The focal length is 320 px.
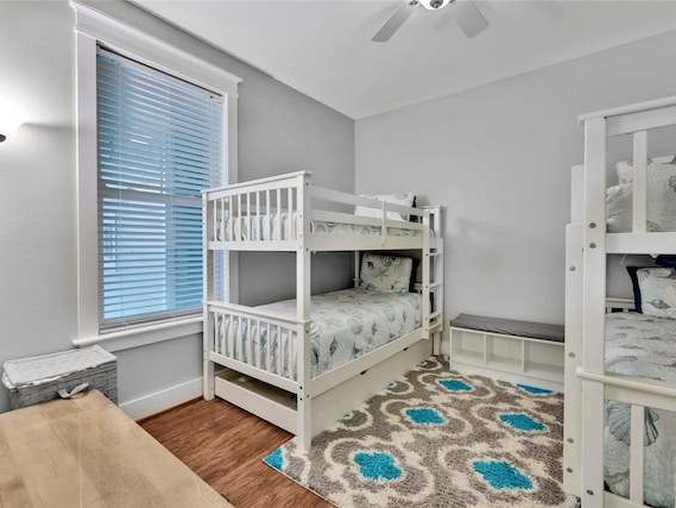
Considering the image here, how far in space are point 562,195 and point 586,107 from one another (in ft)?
2.25

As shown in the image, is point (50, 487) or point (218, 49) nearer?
point (50, 487)

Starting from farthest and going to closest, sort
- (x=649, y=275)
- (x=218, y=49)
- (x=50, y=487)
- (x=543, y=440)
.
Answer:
(x=218, y=49) → (x=649, y=275) → (x=543, y=440) → (x=50, y=487)

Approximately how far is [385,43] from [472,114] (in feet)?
3.76

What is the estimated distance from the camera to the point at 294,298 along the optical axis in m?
2.99

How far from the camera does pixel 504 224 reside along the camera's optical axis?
112 inches

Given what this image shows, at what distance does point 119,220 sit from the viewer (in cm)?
197

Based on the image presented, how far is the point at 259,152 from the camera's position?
8.97 ft

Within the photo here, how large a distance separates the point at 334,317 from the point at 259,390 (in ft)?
2.25

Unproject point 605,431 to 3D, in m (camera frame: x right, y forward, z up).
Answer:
(0.86, 1.01, -0.57)

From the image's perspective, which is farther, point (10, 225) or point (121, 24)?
point (121, 24)

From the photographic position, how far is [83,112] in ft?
5.85

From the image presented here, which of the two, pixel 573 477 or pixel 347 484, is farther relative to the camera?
pixel 347 484

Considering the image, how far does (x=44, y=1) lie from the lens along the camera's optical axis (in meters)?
1.68

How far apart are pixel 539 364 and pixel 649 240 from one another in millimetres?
1998

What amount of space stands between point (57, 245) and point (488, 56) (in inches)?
124

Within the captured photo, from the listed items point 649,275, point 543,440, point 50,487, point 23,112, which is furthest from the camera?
point 649,275

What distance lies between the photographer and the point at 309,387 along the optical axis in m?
1.71

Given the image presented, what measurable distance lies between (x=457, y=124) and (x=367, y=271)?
1684mm

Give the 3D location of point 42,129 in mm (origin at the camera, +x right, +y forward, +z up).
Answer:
(-1509, 1671, 637)

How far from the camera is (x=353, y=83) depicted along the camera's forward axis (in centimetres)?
293

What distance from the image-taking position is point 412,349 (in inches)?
108

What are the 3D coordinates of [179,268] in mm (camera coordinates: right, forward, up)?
(-1097, 2260, -100)
